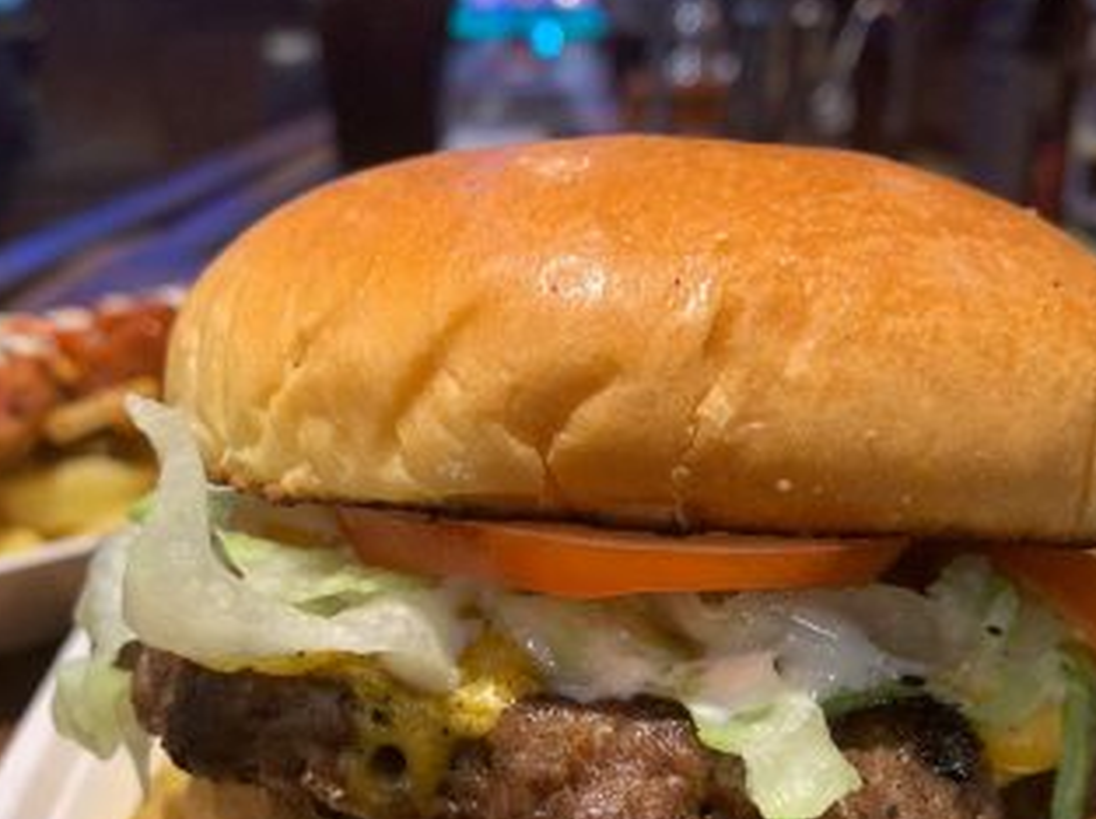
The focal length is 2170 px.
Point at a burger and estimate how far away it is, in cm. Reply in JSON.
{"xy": [646, 579], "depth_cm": 24.0}
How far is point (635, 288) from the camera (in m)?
0.239
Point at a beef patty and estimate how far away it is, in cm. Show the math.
Position in the image: (632, 789)
Opposite edges: (141, 719), (1094, 810)
Apparent span = sqrt((1094 - 141)**2 + (810 - 719)**2) = 957 px
Actual span ~ 10.6 cm
Distance from the camera = focal length * actual span / apparent span = 2170 * 10.6 / 957 = 24.0 cm
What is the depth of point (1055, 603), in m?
0.262
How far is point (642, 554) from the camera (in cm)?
23.9
